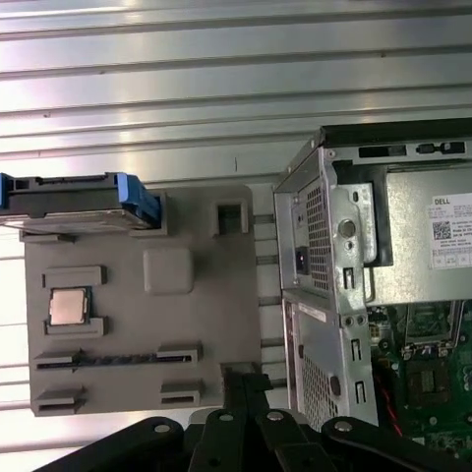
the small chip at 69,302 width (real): 3.4 cm
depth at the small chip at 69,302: 35.6 cm
